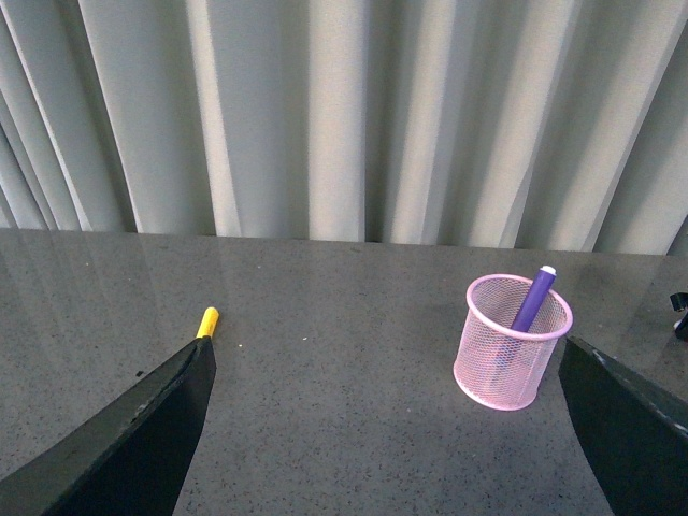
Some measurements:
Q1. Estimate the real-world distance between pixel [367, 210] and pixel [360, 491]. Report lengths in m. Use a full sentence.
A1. The straight-line distance between pixel [367, 210] and pixel [360, 491] is 0.424m.

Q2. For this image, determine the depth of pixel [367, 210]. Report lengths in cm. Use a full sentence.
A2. The camera sees pixel [367, 210] at a depth of 66.1cm.

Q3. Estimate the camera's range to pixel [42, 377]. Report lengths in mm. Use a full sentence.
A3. Relative to the camera, pixel [42, 377] sits at a depth of 410mm.

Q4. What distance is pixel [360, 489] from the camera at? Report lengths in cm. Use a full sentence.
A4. Pixel [360, 489] appears at a camera distance of 32.6cm.

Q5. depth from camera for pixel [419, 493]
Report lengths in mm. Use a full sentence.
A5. In camera coordinates, pixel [419, 493] has a depth of 324mm.

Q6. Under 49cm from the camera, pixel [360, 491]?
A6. Yes

